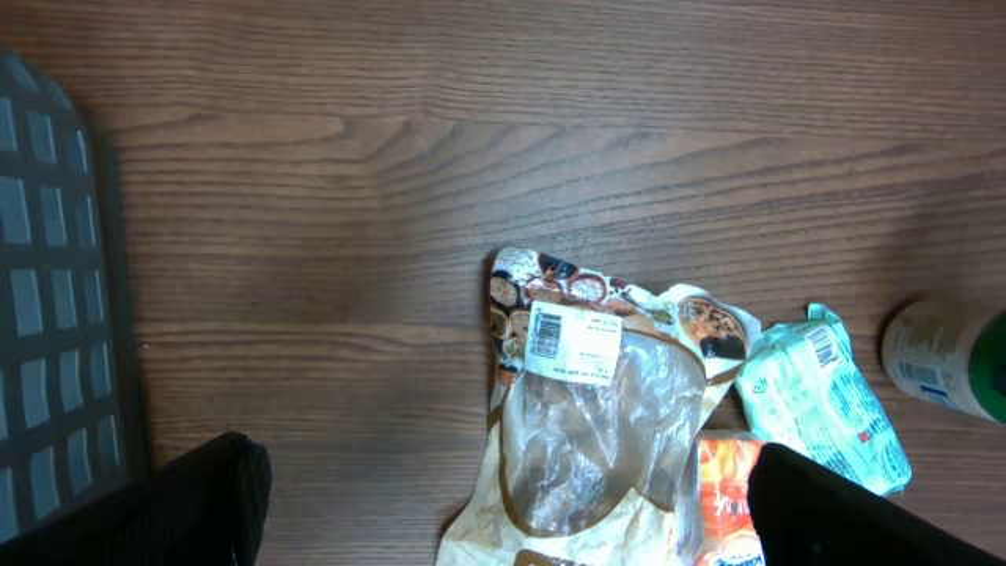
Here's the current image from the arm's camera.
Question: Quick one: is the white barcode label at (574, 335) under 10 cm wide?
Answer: yes

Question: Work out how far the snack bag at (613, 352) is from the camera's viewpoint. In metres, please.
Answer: about 0.270 m

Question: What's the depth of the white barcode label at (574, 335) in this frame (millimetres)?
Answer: about 270 mm

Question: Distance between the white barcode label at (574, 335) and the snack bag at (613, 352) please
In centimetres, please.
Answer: about 2.3 cm

